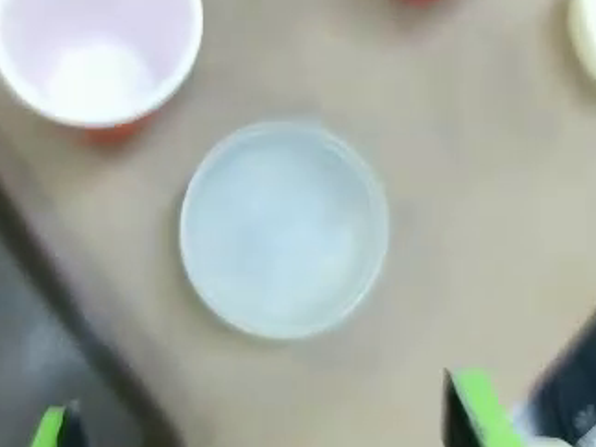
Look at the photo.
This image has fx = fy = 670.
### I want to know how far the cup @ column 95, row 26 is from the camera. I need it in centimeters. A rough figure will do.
36cm, roughly.

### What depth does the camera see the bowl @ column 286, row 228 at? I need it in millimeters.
Maybe 398mm.

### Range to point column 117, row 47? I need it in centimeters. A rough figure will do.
38cm from the camera.

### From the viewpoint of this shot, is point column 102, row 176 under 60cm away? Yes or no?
yes

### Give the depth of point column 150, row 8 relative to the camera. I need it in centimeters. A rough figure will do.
Somewhere near 33cm.

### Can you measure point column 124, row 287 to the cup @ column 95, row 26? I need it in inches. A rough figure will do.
Estimated: 6in.

